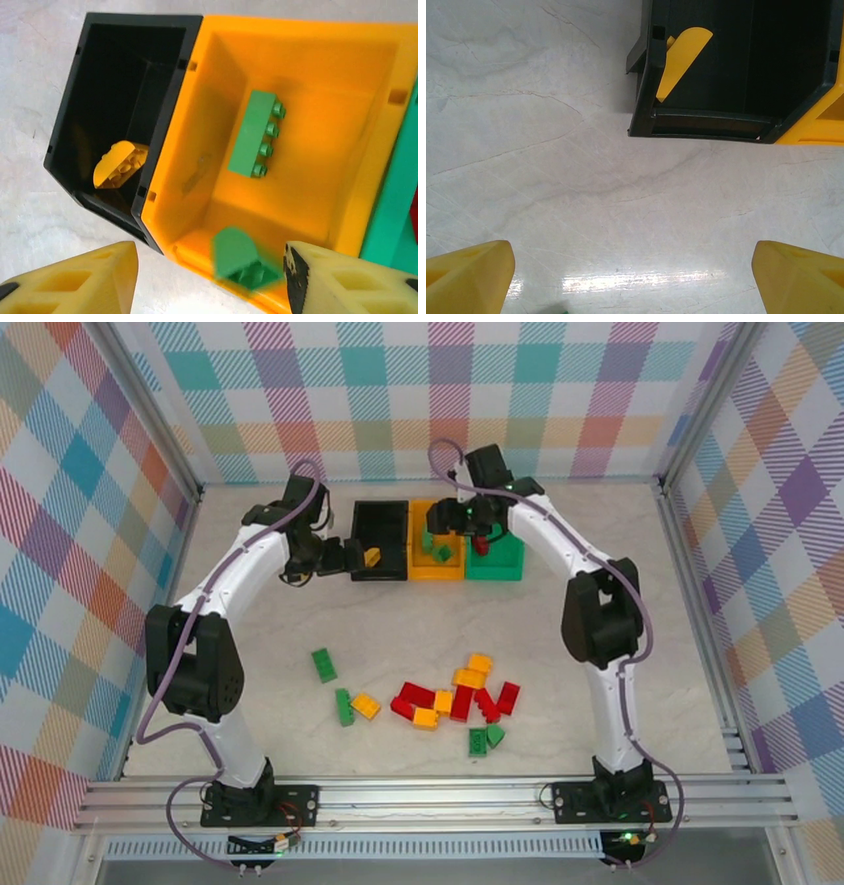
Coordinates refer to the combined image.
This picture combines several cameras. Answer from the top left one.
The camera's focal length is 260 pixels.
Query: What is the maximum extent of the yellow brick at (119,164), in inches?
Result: 2.5 in
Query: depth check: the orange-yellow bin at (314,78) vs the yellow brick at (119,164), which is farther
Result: The yellow brick
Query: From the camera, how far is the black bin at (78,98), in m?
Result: 0.229 m
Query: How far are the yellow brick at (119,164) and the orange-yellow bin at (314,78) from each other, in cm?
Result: 18.3 cm
